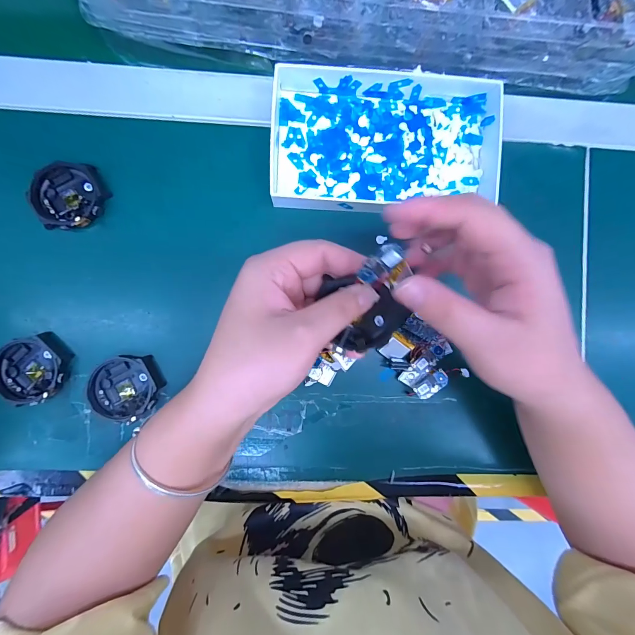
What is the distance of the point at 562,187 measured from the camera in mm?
277

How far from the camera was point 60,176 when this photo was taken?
246mm

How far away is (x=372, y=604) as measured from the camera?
7.74 inches

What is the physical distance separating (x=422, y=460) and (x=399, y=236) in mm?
188

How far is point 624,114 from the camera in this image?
27.9 cm

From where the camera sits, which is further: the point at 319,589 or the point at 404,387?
the point at 404,387

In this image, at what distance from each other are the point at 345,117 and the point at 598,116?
0.23 metres

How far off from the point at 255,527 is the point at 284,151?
338 mm

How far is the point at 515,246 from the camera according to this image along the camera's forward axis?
0.15 meters

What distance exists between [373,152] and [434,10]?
11.2 centimetres

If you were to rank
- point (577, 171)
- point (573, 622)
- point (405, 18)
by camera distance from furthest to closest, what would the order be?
point (577, 171)
point (405, 18)
point (573, 622)

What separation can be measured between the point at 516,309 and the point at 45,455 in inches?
13.50

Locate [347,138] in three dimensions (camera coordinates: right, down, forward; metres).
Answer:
(0.024, -0.147, 0.257)

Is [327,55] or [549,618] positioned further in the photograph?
[327,55]

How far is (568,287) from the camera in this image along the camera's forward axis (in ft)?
0.93

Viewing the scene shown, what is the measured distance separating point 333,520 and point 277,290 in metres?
0.25

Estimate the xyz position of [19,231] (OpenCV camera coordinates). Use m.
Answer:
(-0.259, -0.075, 0.272)

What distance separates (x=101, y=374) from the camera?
0.802ft

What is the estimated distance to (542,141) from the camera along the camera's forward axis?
0.892 ft

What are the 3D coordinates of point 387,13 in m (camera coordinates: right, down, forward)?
(0.055, -0.236, 0.244)

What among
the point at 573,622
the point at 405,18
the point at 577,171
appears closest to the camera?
the point at 573,622

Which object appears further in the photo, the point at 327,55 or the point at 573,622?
the point at 327,55

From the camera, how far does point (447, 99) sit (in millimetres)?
258
